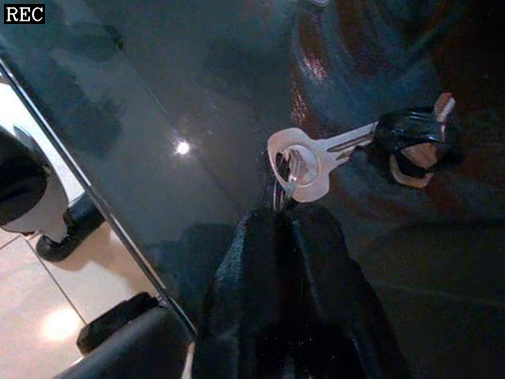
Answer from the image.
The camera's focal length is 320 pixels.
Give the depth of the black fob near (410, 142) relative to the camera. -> It's about 11.2 centimeters away.
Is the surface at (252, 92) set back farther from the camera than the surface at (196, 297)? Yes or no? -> Yes
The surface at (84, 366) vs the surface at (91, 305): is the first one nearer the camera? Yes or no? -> Yes
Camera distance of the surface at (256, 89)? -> It's 13.2 centimeters away.
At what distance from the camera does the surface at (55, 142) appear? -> Around 10.8 centimeters.
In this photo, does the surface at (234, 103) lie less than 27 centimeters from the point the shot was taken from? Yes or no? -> Yes
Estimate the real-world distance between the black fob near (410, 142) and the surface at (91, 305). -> About 73.3 centimeters.
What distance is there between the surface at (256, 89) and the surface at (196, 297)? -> Around 8.5 centimeters, point to point.
